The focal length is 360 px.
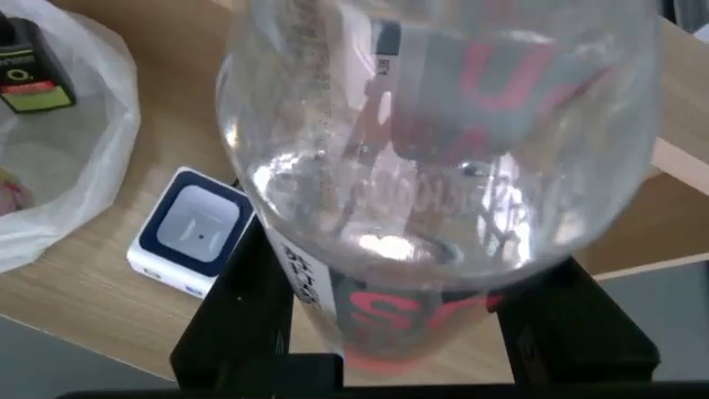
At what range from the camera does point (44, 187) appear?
1.173 feet

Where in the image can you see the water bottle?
[444,166]

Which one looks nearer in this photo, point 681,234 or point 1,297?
point 1,297

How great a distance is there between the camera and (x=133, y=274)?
0.367m

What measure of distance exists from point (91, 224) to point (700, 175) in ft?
1.914

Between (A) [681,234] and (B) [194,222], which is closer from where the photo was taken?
(B) [194,222]

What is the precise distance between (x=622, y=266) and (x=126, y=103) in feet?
2.269

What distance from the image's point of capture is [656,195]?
0.511m

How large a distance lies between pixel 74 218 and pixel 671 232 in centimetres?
71.1

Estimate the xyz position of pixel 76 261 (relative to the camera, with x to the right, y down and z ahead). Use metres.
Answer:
(-0.277, 0.063, 0.356)

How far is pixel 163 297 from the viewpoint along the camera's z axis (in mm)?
366

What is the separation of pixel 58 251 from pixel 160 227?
116 millimetres

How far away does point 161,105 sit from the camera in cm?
44.5

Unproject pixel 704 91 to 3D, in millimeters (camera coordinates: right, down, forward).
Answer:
(355, -108, 363)

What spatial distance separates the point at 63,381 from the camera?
84.0cm

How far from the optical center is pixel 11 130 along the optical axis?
38.0 cm

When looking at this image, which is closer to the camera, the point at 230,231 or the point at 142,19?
the point at 230,231

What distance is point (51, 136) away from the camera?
386 mm
